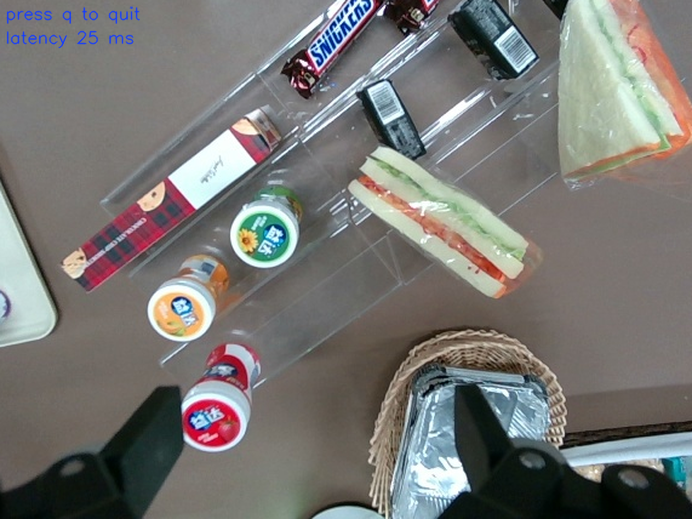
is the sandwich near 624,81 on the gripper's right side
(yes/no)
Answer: yes
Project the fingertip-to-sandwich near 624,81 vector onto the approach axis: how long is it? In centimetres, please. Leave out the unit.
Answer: 16.8
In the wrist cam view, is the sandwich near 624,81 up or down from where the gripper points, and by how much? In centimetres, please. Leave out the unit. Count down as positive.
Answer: -13.0
